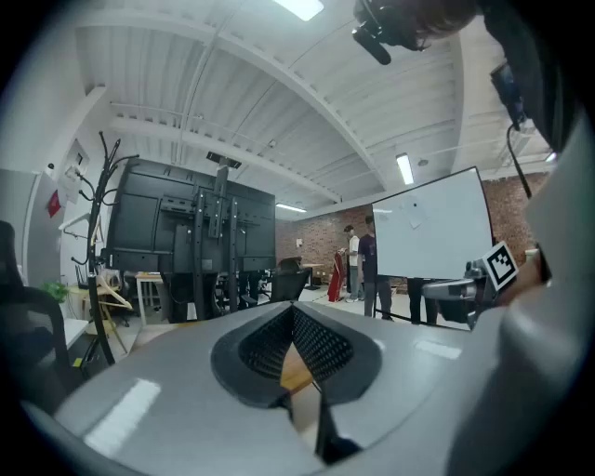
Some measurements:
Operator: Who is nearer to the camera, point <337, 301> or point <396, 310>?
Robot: point <396, 310>
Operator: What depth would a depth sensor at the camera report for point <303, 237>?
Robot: 4.66 m
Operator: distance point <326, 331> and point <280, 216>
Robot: 4.70 m
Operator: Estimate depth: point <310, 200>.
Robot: 4.19 m
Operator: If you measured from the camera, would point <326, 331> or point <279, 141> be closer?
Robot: point <326, 331>
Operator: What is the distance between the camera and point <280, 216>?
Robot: 4.68 m
